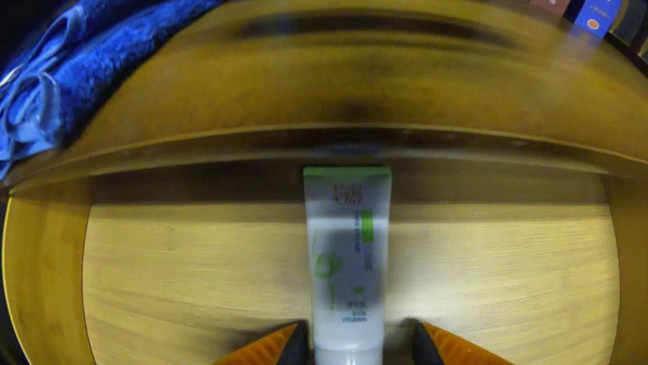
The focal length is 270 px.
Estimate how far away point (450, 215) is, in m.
0.168
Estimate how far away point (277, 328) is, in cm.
14.9
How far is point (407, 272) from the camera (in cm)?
15.9
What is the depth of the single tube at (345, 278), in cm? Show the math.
True size ≈ 3.8 cm
Edges: (311, 278), (385, 278)
Size in pixels = 385 - 311 = 74 px
Depth = focal length * true size / size in pixels = 270 * 3.8 / 74 = 13.9 cm
